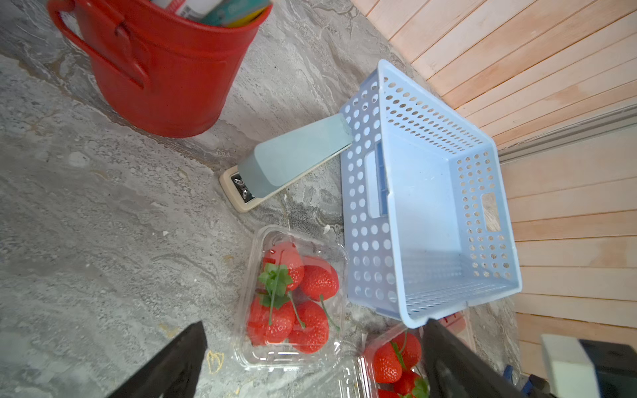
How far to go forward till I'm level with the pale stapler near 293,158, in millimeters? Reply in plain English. Measured along the approach axis, the fingertips are short of the pale stapler near 293,158 by 110 millimeters.
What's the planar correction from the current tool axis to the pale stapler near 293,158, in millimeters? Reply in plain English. The in-plane displacement from the gripper axis to the pale stapler near 293,158 amounts to 16 millimeters to the left and 38 millimeters up.
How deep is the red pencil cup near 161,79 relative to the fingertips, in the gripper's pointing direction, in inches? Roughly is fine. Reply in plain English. Only counting the approach direction, the red pencil cup near 161,79 is forward of the fingertip plane by 3 inches.
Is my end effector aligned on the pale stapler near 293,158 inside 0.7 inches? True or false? false
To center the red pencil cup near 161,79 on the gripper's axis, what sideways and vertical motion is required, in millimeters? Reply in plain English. To center the red pencil cup near 161,79 on the tool axis, the gripper moves 83 millimeters to the left and 90 millimeters up.
